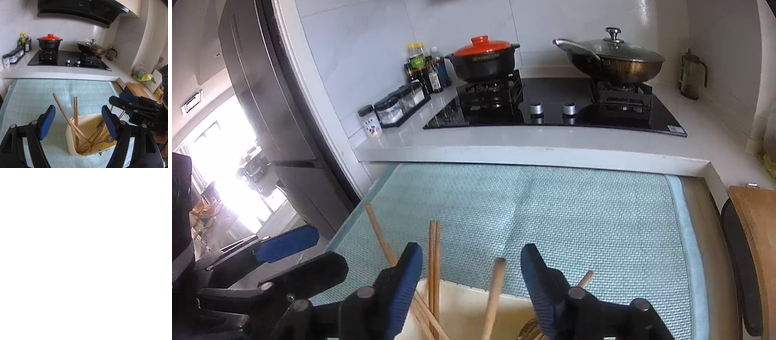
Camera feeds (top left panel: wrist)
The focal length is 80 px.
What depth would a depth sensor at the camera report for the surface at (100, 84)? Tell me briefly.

I'd say 617 mm.

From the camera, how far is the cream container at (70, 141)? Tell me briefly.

Looks like 182 mm.

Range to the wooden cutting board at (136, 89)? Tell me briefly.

It's about 571 mm away.

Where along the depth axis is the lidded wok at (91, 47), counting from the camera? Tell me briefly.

Approximately 650 mm.

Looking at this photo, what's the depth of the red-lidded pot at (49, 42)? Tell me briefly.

The red-lidded pot at (49, 42) sits about 561 mm away.

